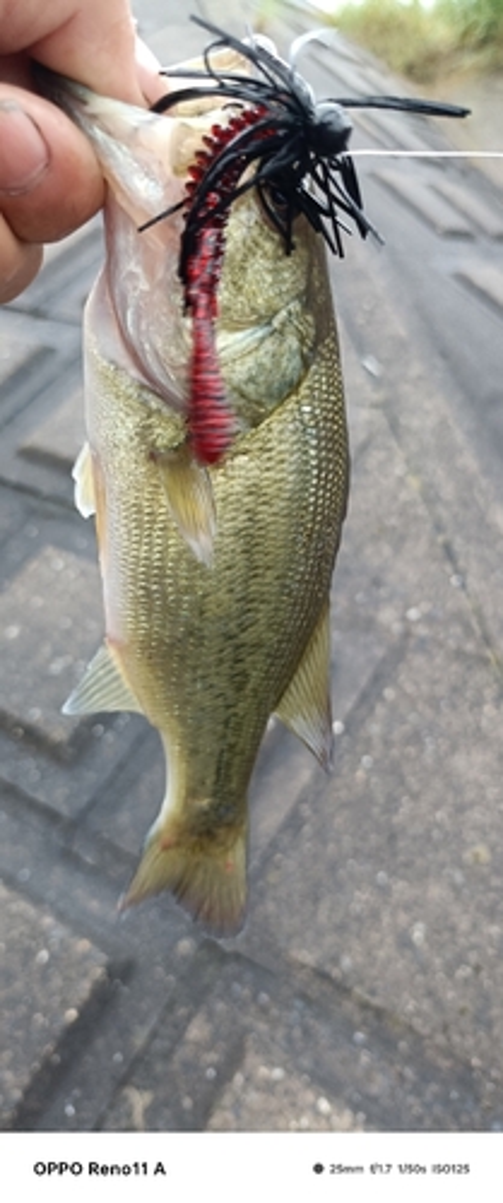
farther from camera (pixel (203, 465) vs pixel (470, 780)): Pixel (470, 780).
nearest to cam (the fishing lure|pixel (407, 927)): The fishing lure.
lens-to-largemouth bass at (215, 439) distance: 37.2 cm.
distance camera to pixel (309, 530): 40.2 cm.
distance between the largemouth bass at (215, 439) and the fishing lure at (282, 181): 6.9 cm.
